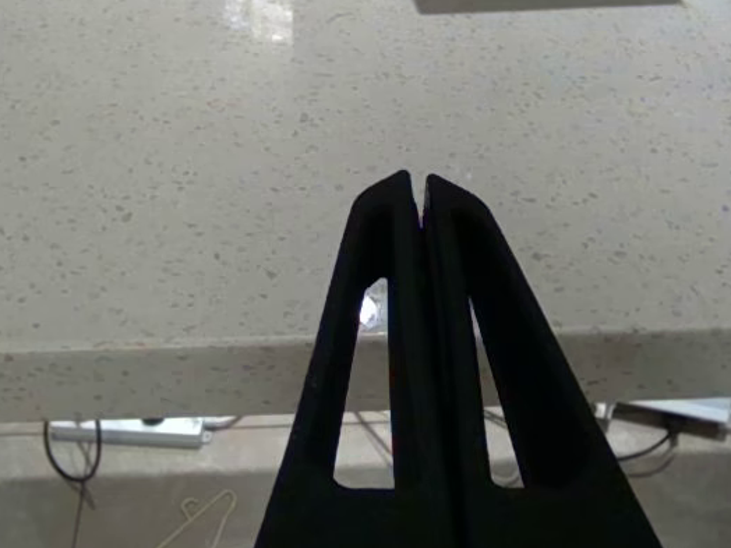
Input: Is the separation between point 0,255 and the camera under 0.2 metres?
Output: no
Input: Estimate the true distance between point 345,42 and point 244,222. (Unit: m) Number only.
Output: 0.144
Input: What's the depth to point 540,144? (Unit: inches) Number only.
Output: 15.5
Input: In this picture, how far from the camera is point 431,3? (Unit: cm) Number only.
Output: 48.4
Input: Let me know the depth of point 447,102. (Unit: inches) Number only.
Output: 16.3
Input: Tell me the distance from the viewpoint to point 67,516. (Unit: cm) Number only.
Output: 124.7
